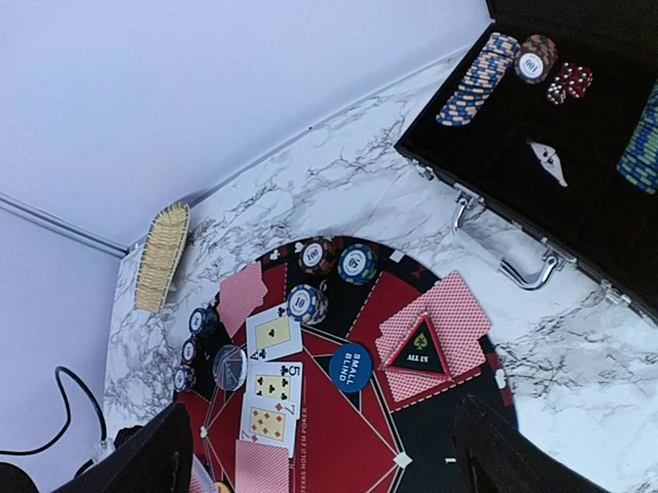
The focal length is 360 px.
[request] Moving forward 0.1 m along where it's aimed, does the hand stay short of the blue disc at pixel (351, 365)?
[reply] Yes
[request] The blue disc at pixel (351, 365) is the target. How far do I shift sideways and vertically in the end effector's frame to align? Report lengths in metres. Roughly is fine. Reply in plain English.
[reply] The alignment correction needed for the blue disc at pixel (351, 365) in the gripper's frame is 0.03 m right and 0.16 m down.
